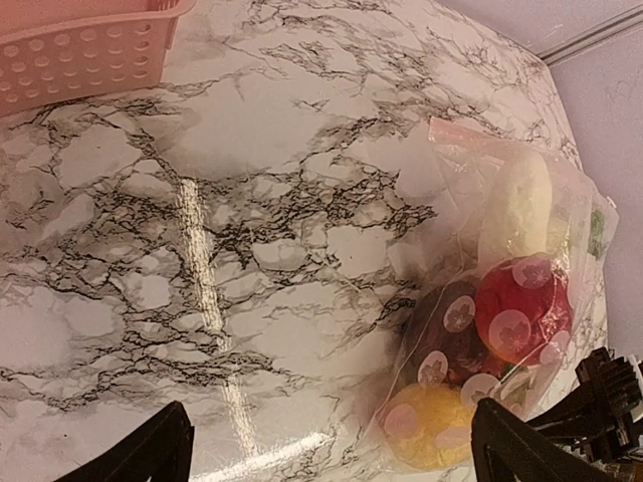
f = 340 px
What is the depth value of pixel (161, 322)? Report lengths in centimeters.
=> About 19.0cm from the camera.
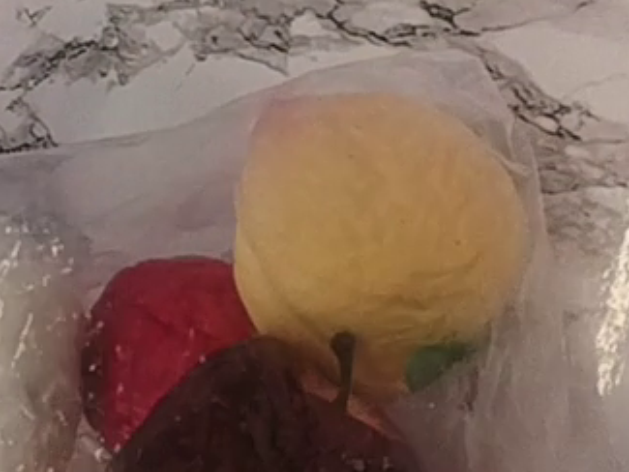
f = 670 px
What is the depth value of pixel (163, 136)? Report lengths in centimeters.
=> About 26.9cm from the camera.
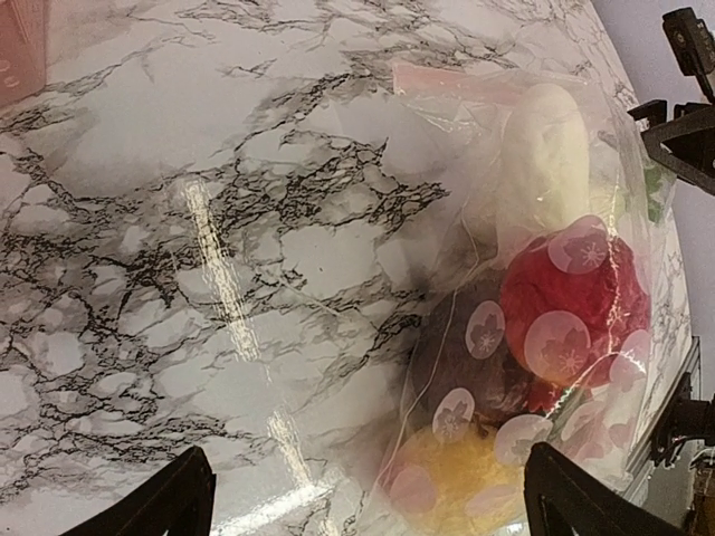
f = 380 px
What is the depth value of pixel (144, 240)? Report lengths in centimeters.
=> About 16.6cm from the camera.
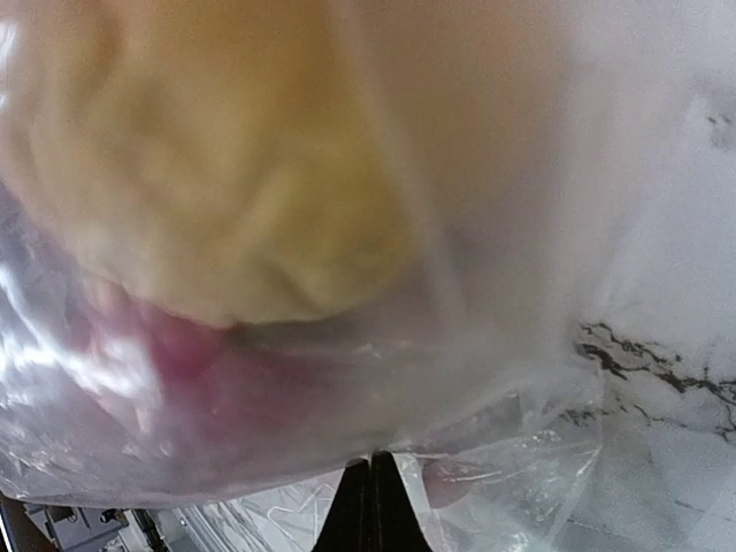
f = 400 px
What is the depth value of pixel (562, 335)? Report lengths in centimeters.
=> About 6.7cm from the camera.
